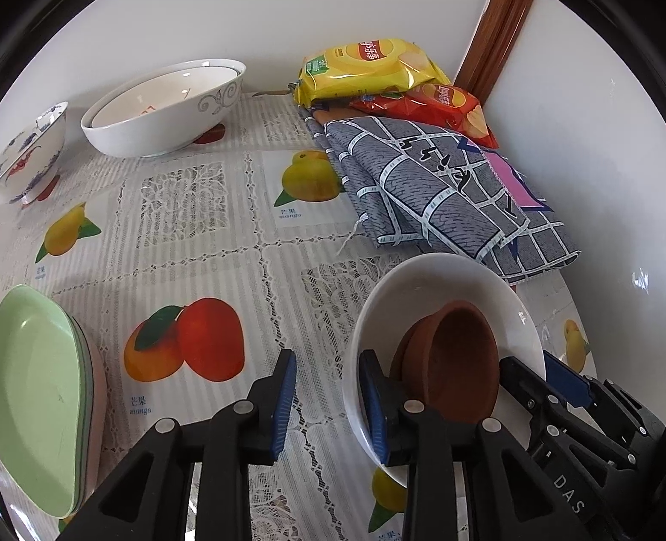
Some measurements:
Compute the depth of the brown clay bowl seen at 458,361 in camera coordinates. Give it in centimeters. Just the number.
=> 12.5
Compute the depth of the gray cloth seen at 437,195 in camera coordinates. Give it in centimeters. Just the number.
=> 14.9
Compute the depth of the spot at 527,257 in camera coordinates. Give it in centimeters. Just the number.
=> 21.1
Compute the depth of the spot at 123,179 in camera coordinates. Give it in centimeters. Just the number.
=> 18.9
Compute the depth of the spot at 348,65 in camera coordinates. Give it in centimeters. Just the number.
=> 24.3
